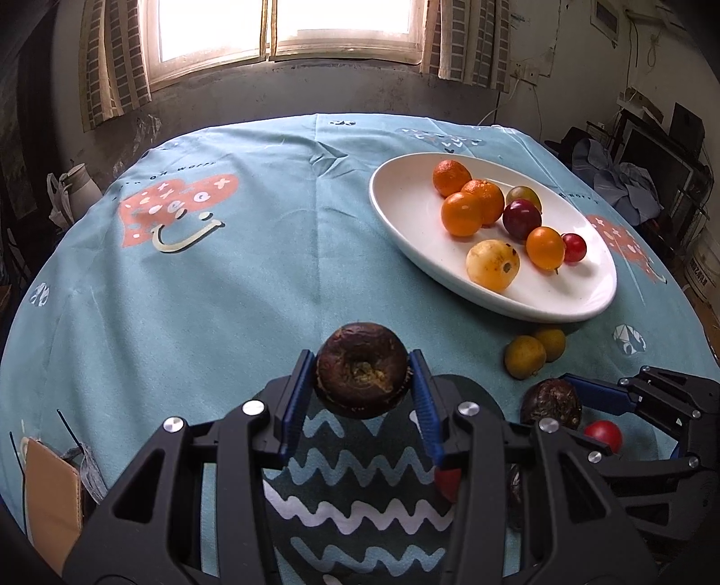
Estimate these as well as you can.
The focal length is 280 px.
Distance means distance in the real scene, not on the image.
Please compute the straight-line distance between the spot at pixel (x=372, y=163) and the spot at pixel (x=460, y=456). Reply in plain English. About 12.7 inches apart.
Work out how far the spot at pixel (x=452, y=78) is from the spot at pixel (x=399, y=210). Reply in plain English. Approximately 29.1 inches.
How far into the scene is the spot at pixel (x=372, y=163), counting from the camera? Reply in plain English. Close to 12.5 inches.
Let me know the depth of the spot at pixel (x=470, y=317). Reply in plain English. About 6.9 inches from the camera.
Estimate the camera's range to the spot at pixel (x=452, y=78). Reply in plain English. About 25.2 inches from the camera.
